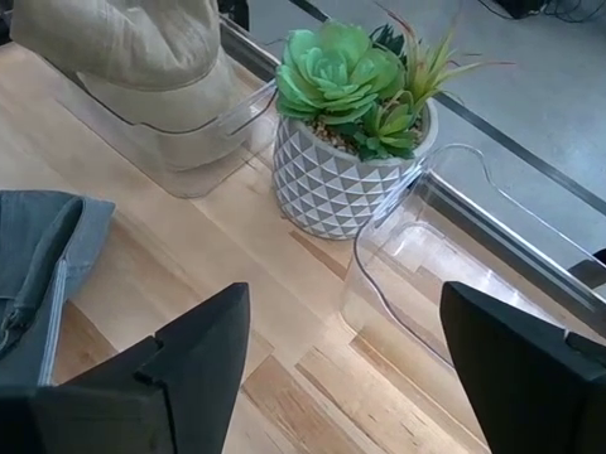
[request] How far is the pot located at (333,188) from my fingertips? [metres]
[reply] 0.231
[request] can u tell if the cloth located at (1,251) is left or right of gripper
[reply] left
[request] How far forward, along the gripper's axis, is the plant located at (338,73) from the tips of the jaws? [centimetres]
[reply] 22.9
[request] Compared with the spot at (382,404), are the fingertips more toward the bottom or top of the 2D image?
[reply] top
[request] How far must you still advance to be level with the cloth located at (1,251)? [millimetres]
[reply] 213
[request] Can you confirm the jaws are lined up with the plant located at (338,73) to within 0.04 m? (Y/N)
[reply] N
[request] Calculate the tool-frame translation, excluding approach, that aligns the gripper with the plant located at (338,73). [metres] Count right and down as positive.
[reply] [0.008, -0.056]
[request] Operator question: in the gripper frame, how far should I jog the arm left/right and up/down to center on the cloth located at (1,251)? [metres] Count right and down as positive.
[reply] [-0.269, 0.081]
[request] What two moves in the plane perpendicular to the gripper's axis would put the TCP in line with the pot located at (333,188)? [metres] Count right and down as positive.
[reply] [0.006, 0.032]
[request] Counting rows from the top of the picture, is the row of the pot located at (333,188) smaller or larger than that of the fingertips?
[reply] smaller
